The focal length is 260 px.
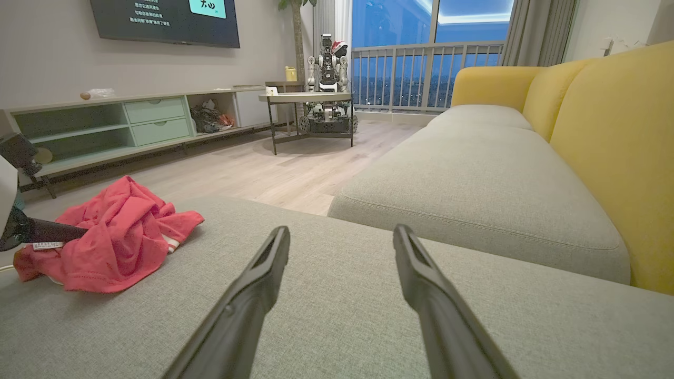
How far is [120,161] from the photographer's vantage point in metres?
2.01

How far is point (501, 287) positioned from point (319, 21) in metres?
3.68

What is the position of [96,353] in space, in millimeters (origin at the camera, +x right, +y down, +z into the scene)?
(-190, 129, 194)

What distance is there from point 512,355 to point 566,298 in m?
0.10

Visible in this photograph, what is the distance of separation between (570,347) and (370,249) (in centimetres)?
18.9

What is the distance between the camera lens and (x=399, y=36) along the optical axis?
10.149ft

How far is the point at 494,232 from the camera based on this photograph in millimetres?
430

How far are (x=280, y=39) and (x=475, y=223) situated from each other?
306.5cm

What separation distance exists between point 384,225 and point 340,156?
1.50 metres

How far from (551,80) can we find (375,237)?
59.81 inches

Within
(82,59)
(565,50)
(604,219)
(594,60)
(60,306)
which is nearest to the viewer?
(60,306)

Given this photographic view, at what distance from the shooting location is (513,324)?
0.681 ft

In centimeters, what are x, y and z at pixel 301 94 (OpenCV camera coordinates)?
(-27.9, -72.3, 200.2)

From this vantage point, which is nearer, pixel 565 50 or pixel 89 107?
pixel 89 107

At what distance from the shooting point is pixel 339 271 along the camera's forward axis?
275 mm

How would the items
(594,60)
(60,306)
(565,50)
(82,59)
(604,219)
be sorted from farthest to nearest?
(565,50) > (82,59) > (594,60) > (604,219) > (60,306)

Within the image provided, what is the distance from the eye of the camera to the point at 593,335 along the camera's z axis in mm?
196

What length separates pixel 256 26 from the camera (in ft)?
8.37

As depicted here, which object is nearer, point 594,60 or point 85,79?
point 594,60

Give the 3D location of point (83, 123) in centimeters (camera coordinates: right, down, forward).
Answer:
(-162.6, -41.6, 160.1)

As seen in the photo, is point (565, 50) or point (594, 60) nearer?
point (594, 60)

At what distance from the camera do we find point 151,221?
298 mm

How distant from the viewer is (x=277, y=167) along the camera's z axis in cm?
177.8
